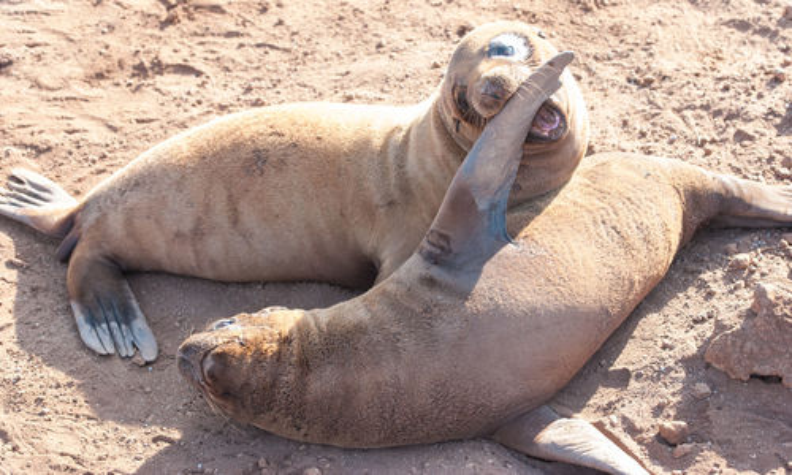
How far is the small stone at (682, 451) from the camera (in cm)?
401.2
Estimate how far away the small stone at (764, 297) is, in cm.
416.8
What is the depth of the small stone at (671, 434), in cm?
406.6
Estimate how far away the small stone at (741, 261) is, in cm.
472.7
